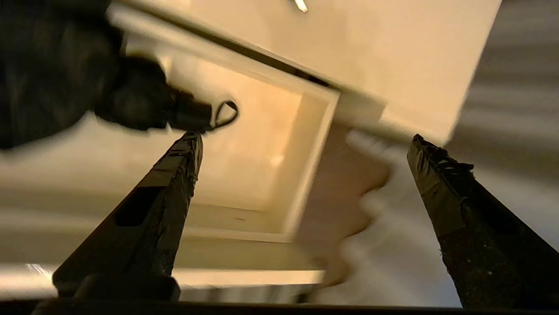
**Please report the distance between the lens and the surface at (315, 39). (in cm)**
24.2 centimetres

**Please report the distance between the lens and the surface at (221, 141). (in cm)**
36.6 centimetres

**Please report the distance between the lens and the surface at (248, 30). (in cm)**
21.4 centimetres

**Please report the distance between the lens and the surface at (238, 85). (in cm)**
35.2 centimetres

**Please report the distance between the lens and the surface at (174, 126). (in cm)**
30.1 centimetres

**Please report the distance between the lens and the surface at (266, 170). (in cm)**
40.7 centimetres

